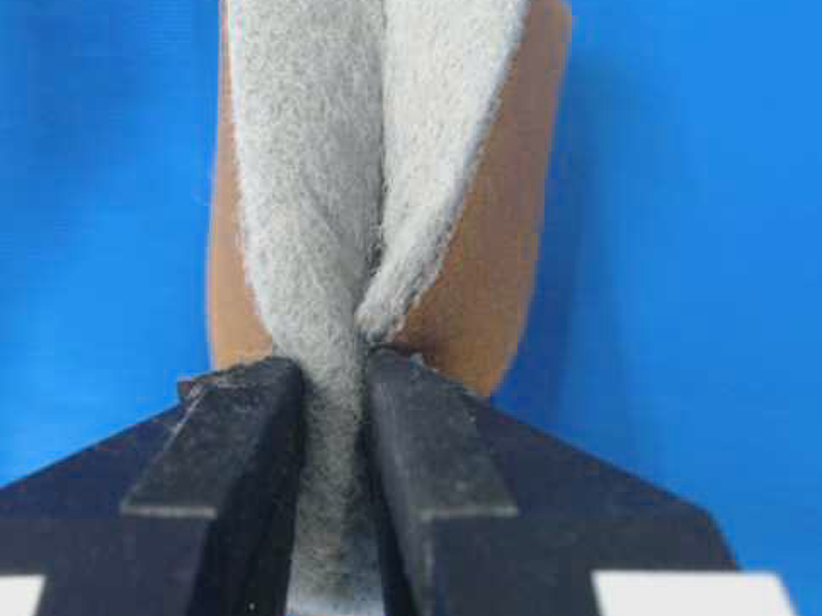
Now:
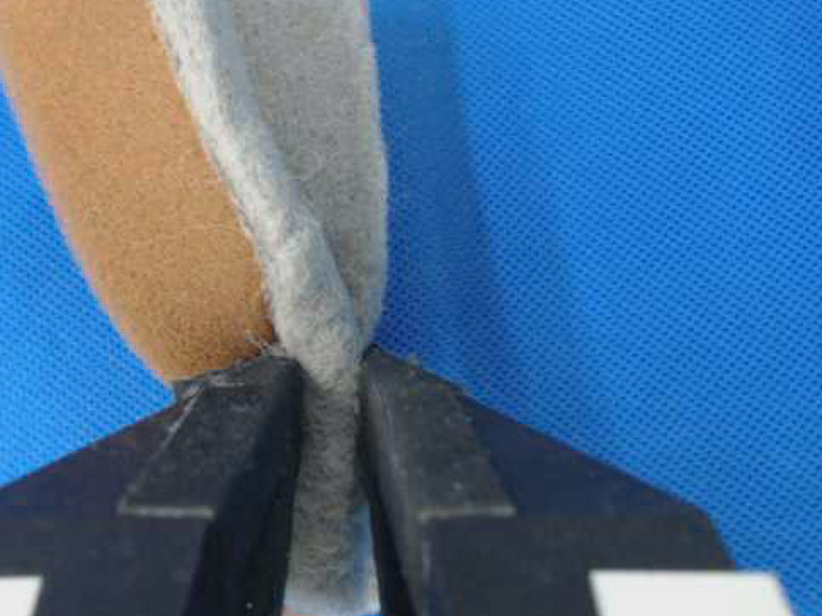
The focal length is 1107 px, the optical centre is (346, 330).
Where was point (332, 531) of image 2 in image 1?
moved
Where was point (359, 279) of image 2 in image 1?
moved
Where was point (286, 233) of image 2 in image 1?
moved
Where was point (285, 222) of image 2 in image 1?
moved
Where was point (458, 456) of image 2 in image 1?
on the gripper
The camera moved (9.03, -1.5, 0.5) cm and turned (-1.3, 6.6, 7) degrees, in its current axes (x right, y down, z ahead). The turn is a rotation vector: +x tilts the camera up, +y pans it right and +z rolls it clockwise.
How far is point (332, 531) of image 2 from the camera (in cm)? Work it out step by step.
Same point in image 1: it moved, so can't triangulate
Depth ≈ 15.9 cm
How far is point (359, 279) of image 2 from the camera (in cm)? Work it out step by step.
Same point in image 1: it moved, so can't triangulate
Depth ≈ 16.2 cm
